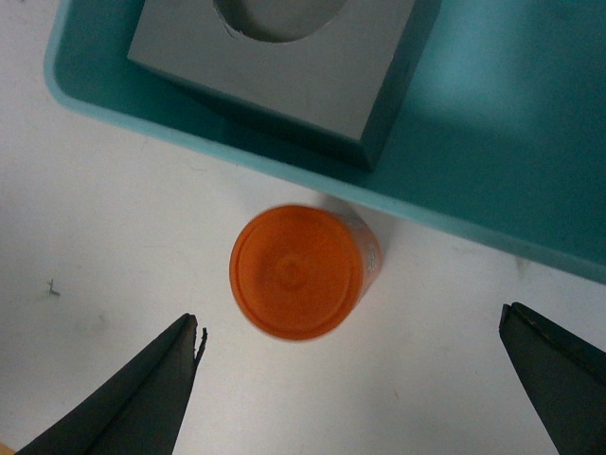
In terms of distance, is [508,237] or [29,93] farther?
[29,93]

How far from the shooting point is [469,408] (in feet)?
0.616

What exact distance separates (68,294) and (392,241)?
0.655 ft

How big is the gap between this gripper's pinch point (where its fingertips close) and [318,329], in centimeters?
2.1

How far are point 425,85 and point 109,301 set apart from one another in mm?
217

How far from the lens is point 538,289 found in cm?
18.2

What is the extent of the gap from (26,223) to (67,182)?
41mm

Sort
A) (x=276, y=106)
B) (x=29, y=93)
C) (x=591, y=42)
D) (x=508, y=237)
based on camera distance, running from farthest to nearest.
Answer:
(x=29, y=93) > (x=591, y=42) > (x=276, y=106) > (x=508, y=237)

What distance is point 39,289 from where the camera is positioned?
238 millimetres

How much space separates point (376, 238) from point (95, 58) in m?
0.143

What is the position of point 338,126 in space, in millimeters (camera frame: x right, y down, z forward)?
(11, -33, 117)

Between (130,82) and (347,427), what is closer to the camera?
(130,82)

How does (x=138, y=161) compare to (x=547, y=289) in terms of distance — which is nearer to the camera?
(x=547, y=289)

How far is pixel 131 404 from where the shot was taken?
0.069 m

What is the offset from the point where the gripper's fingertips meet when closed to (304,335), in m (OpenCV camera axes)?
(-0.008, 0.010, 0.020)

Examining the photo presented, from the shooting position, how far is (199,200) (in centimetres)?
21.4

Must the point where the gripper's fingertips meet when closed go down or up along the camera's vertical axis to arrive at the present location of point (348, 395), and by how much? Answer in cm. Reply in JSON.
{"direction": "down", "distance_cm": 6.5}

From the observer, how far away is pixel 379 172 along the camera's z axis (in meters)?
0.195

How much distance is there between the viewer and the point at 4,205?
0.244 metres

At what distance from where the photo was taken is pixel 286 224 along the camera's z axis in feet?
0.390

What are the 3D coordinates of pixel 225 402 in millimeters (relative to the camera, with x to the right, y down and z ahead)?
(-44, 97, 213)

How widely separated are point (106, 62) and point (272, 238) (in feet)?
0.276

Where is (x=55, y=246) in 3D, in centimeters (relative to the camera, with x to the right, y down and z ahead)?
(-15.6, 0.9, 23.5)

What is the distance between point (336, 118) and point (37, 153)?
0.713 feet

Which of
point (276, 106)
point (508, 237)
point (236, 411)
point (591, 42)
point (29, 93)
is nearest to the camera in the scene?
point (508, 237)

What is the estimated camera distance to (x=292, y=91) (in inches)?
4.73

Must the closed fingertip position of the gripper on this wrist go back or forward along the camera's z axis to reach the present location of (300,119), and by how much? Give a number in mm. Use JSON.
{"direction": "forward", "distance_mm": 20}
